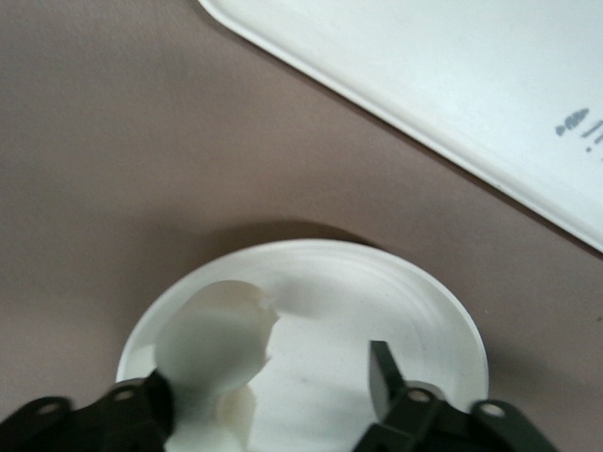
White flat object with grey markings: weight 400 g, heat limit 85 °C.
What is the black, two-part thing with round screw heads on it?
It is the gripper that the camera is mounted with.

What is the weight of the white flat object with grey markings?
400 g

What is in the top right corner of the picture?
a white, flat, tray-like object

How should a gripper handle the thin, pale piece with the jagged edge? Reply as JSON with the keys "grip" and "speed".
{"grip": "light, as it looks fragile", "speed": "slow"}

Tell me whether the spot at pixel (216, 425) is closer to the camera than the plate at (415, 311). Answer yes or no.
yes

